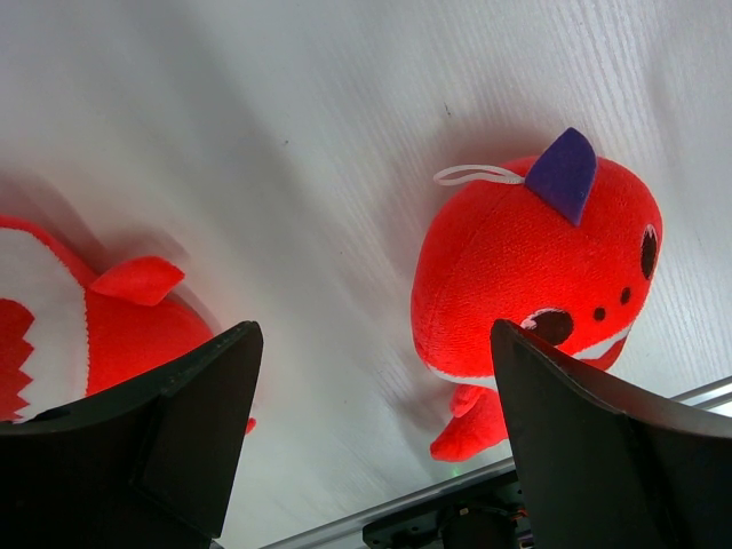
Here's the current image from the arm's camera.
**Question:** ok so the spot at (651, 42) and the spot at (153, 241), which one is further away from the camera in this shot
**Answer:** spot at (153, 241)

**Question:** Camera-to-spot at (418, 324) range in metres?
**Answer:** 0.21

**Question:** Would you say the spot at (331, 451) or the spot at (170, 405) is farther from the camera?
**Answer:** spot at (331, 451)

**Question:** Distance of the spot at (264, 32) from camera < 0.1 meters? True or false?
**Answer:** false

**Question:** Judging from the image, how far is the spot at (331, 451) from the spot at (126, 333) in metres?
**Answer:** 0.19

